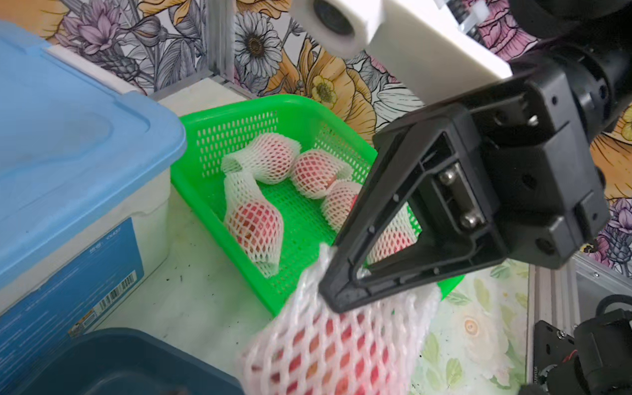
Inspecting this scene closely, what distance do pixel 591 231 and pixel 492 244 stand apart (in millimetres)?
37

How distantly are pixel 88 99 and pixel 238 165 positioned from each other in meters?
0.183

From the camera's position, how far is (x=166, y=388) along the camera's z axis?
0.337 metres

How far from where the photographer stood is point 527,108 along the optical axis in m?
0.117

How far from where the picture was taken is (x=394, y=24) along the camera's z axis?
0.137 metres

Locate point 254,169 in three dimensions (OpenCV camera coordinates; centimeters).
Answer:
(-8.1, -3.4, 47.9)

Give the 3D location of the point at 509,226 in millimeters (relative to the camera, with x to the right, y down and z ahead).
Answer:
(83, 12, 134)

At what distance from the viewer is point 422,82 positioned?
0.154 m

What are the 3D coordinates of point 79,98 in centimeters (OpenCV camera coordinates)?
(-20.2, -7.9, 32.5)

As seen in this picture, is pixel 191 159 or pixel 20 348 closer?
pixel 20 348

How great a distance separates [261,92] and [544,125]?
731 millimetres

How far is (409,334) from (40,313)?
291 mm

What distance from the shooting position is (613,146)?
48.6 cm

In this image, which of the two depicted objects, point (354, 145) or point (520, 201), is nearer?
point (520, 201)

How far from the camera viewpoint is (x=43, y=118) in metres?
0.301

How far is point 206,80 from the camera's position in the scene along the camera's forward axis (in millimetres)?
712

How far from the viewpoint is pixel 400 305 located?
0.147 metres

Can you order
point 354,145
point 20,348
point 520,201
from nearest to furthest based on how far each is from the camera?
point 520,201, point 20,348, point 354,145

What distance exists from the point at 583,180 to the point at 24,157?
34.6 cm

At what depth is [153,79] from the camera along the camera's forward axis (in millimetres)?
671

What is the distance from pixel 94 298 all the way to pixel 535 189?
1.218 ft

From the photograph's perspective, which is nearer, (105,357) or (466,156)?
(466,156)

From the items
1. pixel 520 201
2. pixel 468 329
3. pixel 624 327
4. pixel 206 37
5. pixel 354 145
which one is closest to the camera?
pixel 520 201
